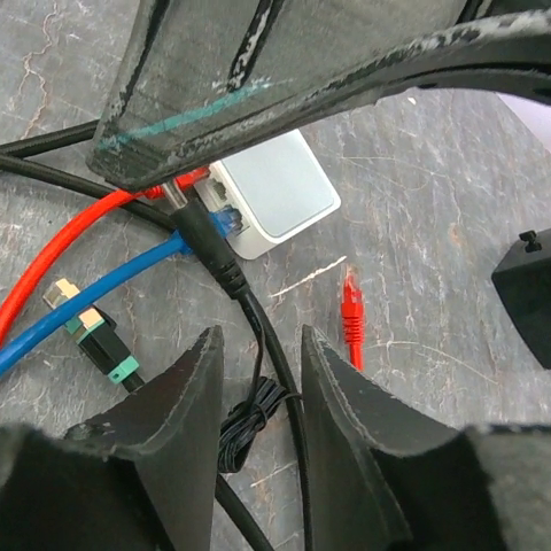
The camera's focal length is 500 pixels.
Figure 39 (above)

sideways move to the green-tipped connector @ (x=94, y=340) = Left by 6 centimeters.
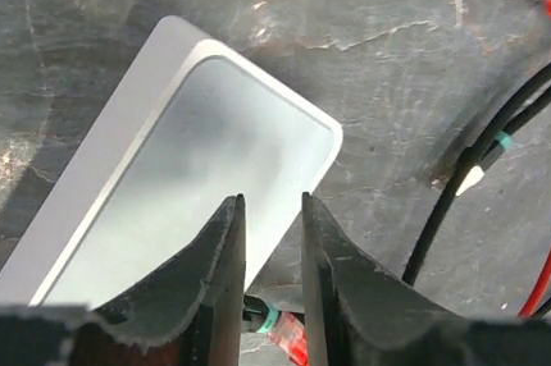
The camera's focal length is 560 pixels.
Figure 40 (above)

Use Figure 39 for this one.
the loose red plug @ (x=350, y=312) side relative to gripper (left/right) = Right.
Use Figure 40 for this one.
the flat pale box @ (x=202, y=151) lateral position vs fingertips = Left by 2 centimeters.
